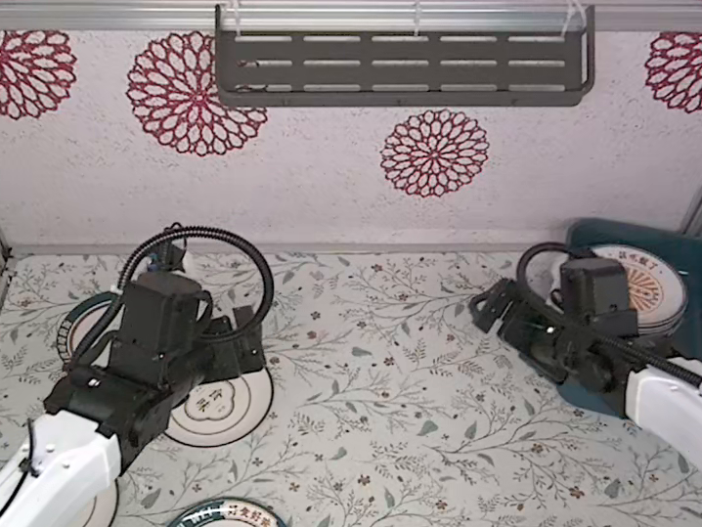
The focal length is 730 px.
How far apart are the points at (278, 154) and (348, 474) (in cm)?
51.8
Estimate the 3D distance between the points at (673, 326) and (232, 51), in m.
0.755
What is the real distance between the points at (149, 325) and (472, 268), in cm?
75.4
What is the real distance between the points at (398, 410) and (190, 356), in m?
0.439
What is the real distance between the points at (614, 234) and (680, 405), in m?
0.694
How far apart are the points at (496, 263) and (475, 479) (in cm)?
41.8
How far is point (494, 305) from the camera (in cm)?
83.6
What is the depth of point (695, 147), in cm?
114.3
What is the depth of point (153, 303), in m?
0.600
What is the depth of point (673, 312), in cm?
110.9
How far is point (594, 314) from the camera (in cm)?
70.8
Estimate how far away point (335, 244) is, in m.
1.288
